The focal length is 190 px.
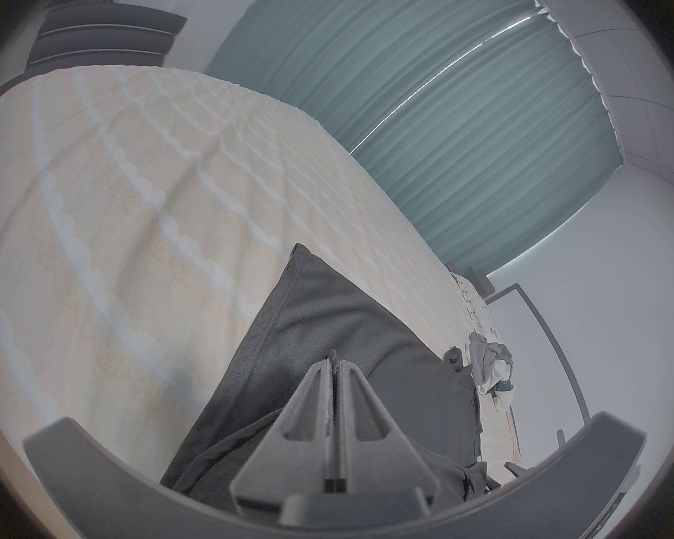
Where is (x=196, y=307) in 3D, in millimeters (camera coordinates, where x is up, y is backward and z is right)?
(-28, -118, -100)

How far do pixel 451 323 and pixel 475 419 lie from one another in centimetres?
32.7

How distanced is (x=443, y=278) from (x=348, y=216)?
2.644 ft

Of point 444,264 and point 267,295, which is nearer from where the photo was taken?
point 267,295

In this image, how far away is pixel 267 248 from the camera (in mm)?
198

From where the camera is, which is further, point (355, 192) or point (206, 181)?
point (355, 192)

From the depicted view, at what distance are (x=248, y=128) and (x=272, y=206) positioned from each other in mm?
239

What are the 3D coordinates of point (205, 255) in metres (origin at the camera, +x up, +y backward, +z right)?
(0.011, -0.142, -0.109)

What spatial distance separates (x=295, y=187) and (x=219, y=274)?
225 millimetres

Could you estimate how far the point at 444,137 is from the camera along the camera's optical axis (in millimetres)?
1121

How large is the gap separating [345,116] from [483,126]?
1.03 m

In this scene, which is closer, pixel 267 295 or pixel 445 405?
pixel 267 295

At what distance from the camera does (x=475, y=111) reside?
0.94m

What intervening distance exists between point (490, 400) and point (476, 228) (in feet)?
4.53

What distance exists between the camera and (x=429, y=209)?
1464mm

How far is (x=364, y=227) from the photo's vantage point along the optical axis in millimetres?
451

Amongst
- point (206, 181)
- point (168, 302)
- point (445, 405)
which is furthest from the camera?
point (445, 405)

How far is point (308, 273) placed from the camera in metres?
0.21

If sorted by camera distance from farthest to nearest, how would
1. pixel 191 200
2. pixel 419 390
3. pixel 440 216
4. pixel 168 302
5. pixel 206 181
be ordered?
pixel 440 216
pixel 419 390
pixel 206 181
pixel 191 200
pixel 168 302

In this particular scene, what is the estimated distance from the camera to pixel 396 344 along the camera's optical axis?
0.26m

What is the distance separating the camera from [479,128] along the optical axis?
1.01 metres

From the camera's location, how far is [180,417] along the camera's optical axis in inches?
2.95

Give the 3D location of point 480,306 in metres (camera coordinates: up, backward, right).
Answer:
(-0.255, -1.120, 0.967)
